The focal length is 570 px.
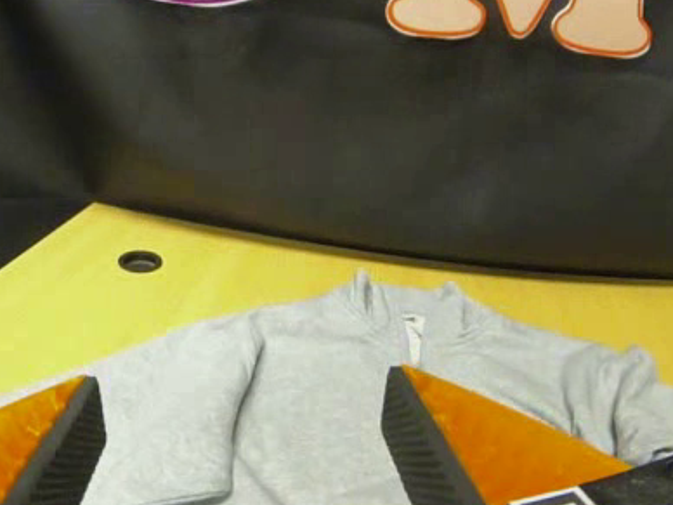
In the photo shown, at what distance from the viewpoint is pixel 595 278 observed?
0.710 metres

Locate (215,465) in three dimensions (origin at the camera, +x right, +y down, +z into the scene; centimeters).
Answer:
(-7.6, 17.4, 35.9)

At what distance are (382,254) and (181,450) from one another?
418 mm

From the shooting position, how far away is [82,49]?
580mm

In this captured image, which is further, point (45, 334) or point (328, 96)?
point (328, 96)

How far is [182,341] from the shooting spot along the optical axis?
1.640 feet

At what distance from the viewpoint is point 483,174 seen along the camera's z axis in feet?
2.089

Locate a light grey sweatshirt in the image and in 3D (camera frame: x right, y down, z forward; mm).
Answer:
(267, 450), at (-46, 176, 405)

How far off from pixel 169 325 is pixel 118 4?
16.72 inches

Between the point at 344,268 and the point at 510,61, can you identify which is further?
the point at 344,268

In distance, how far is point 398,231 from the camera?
682 mm

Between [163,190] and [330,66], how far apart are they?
0.281 m

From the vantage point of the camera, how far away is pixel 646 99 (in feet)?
1.872

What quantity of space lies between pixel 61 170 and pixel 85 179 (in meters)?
0.037

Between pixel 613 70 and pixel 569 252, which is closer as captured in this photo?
pixel 613 70

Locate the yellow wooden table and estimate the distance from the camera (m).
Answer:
(215, 276), 0.613 m

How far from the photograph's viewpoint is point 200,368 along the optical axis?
18.22 inches

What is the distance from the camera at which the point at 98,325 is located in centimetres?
49.2

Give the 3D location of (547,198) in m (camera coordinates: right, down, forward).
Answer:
(0.259, -0.064, 0.646)
